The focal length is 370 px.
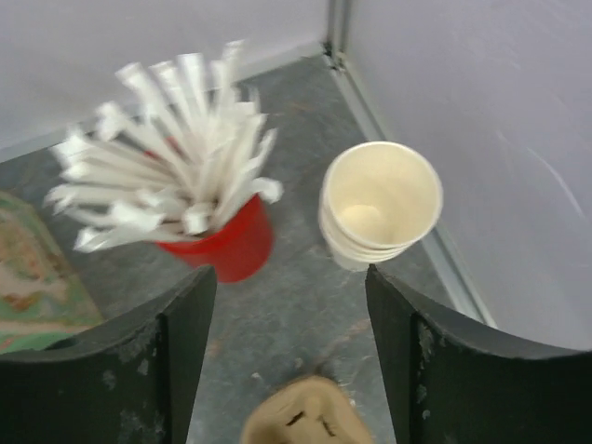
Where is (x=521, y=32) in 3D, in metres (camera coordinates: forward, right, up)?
(0.259, 0.162, 0.136)

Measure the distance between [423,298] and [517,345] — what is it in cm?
3.8

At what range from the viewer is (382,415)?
14.65 inches

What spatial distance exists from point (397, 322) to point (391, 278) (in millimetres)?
22

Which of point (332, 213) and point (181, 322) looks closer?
point (181, 322)

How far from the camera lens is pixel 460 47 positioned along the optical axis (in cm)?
32.2

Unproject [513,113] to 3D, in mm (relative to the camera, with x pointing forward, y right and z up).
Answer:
(292, 176, 88)

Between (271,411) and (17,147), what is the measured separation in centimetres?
49.2

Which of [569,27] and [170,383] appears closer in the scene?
[170,383]

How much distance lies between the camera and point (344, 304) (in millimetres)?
411

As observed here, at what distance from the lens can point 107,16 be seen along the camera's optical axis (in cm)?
41.0

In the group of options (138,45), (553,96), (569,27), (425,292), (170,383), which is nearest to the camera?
(170,383)

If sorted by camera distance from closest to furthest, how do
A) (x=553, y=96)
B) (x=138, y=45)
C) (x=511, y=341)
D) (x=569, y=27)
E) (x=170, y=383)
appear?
(x=511, y=341) → (x=170, y=383) → (x=569, y=27) → (x=553, y=96) → (x=138, y=45)

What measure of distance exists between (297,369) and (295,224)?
0.537 ft

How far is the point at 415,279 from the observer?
1.370 feet

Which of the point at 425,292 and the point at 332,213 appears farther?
the point at 425,292

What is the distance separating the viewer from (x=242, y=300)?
0.416 metres

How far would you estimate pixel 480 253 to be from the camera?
1.322ft

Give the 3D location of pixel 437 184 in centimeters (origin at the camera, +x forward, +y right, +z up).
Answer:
(27.9, 10.8, 2.9)

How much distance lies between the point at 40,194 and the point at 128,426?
1.653 ft

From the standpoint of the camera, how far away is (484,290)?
1.358 feet

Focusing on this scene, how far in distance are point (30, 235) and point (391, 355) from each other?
1.438ft

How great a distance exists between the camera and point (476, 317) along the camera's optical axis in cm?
40.3
